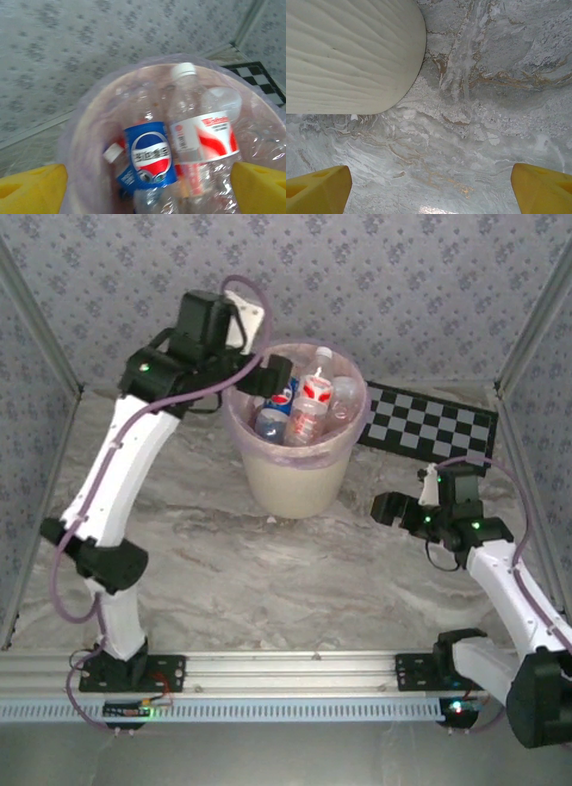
210 millimeters forward along the gripper axis — would that still leave it short of the bin at [85, 134]? no
sideways offset the bin at [85, 134] vs gripper
No need to be exact. Tell me briefly. Estimate: 75 millimeters left.
